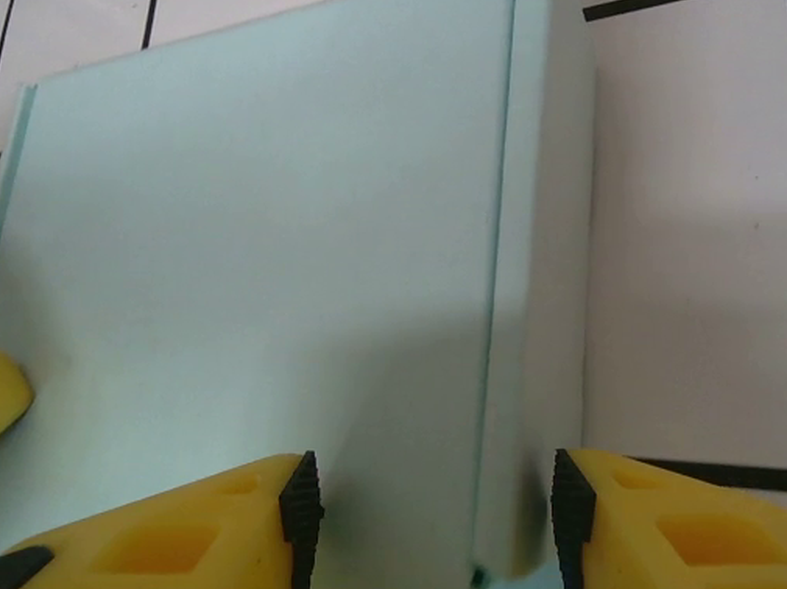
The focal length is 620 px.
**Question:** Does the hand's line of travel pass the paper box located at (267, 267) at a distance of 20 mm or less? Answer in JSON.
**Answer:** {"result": false}

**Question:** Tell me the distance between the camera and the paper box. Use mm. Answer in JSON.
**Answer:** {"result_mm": 116}

